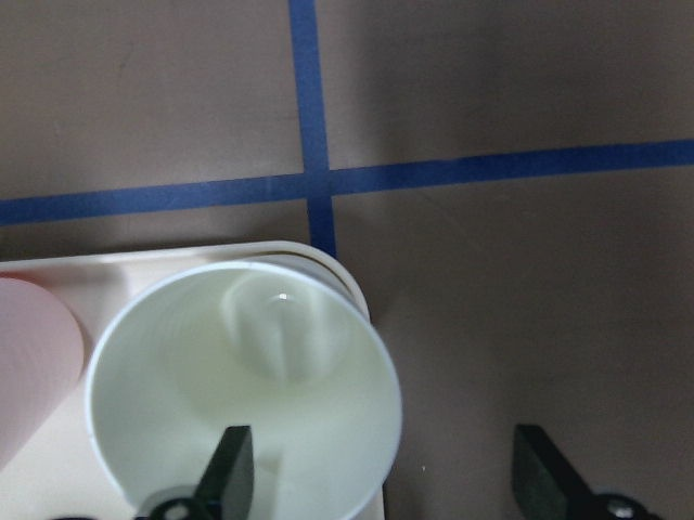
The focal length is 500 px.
Does the point at [667, 121] fall at a range of less than 30 centimeters from the camera?
A. Yes
B. No
A.
From where this photo was taken, how far away is the point at [304, 420]?
A. 46.3 centimeters
B. 29.3 centimeters
C. 18.6 centimeters
D. 73.0 centimeters
C.
Hey, which is nearer the camera, the point at [511, 308] or the point at [282, 502]?
A. the point at [282, 502]
B. the point at [511, 308]
A.
So how far away from us is the point at [72, 161] in this picture?
A. 38.5 centimeters
B. 10.0 centimeters
C. 19.6 centimeters
D. 75.7 centimeters
C.
Need depth of the point at [76, 304] from the camera.
A. 31.0 centimeters
B. 20.3 centimeters
B.
Find out if the point at [442, 288] is farther than 9 centimeters from the camera
A. Yes
B. No
A.
